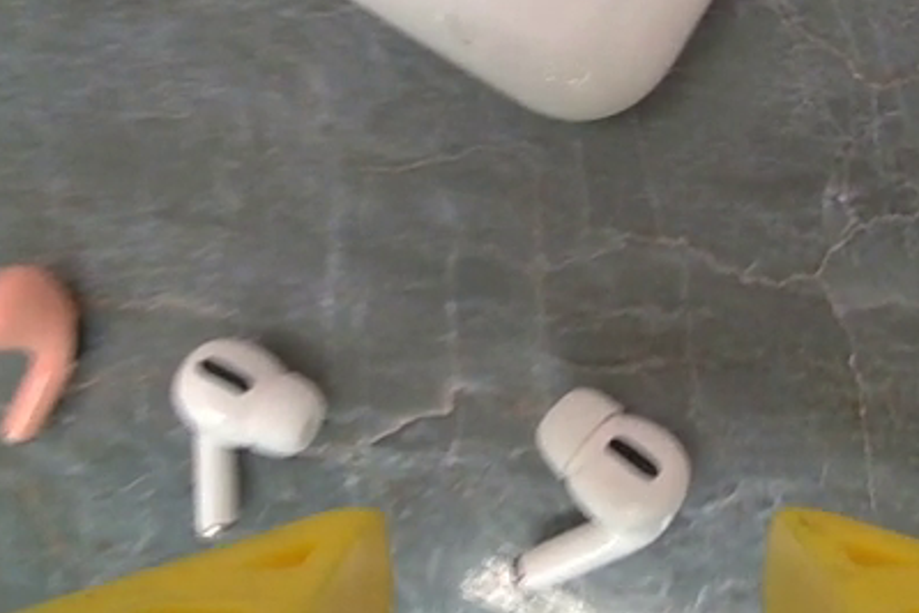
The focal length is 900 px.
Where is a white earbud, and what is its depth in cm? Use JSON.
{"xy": [623, 468], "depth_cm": 11.9}
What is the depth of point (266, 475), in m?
0.150
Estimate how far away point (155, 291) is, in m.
0.155
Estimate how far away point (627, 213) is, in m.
0.131
